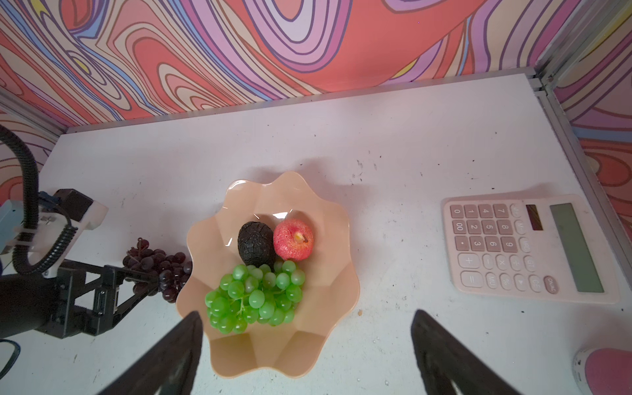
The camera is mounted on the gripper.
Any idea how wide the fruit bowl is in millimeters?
Around 244mm
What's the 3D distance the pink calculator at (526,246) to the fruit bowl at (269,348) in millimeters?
Around 363mm
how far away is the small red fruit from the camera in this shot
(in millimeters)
Around 320mm
